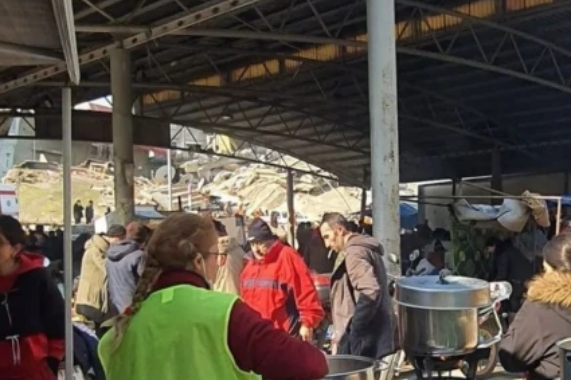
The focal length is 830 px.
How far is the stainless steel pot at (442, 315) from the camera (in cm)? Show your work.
Endpoints: (396, 302), (490, 302)
Actual span ~ 28.8 cm
Span in the image = 490 - 396 = 94 px
Depth = focal length * actual span / span in the image = 830 * 28.8 / 94 = 254.3 cm
